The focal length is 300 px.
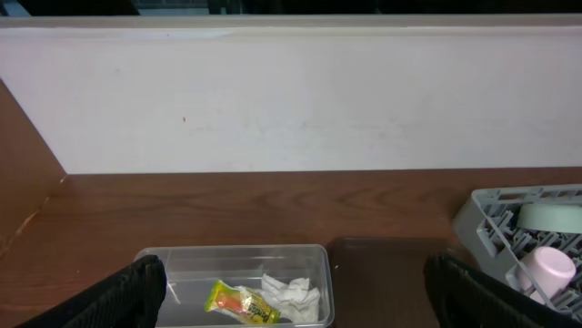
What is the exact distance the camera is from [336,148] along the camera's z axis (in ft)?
2.46

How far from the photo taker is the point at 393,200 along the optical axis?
719 mm

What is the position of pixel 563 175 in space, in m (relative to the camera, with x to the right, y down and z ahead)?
(0.722, 0.029, 0.781)

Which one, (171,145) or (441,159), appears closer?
(171,145)

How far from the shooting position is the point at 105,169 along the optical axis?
783 millimetres

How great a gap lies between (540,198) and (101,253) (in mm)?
938

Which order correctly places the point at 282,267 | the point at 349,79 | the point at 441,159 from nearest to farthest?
1. the point at 282,267
2. the point at 349,79
3. the point at 441,159

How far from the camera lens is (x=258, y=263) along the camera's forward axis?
54.4cm

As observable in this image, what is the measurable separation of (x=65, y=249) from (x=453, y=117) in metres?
0.91

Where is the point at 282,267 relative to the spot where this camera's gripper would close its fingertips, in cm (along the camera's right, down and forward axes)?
(-1.9, 15.7, 45.1)

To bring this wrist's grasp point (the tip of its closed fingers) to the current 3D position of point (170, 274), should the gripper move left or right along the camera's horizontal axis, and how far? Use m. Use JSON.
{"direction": "left", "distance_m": 0.232}

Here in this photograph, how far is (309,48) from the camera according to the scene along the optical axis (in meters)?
0.58

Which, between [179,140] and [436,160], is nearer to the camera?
[179,140]

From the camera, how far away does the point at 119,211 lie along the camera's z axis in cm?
69.4

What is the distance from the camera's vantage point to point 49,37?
559 mm

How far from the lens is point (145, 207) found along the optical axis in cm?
70.6

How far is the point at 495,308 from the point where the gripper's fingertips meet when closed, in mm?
55

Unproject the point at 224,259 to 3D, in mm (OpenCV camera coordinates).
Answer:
(-123, 168, 524)

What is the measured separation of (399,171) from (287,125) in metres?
0.34

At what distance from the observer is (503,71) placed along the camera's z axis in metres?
0.62

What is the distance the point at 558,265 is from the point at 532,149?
1.339ft

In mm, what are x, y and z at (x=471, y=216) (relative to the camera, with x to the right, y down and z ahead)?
(364, 106, 599)

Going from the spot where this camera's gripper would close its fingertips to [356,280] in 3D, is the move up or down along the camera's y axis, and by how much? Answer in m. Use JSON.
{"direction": "down", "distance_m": 0.188}

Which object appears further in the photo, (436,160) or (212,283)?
(436,160)

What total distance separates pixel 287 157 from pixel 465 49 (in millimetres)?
453

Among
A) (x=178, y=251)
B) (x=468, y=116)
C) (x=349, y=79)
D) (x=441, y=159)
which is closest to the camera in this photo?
(x=178, y=251)

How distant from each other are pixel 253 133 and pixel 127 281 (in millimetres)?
649
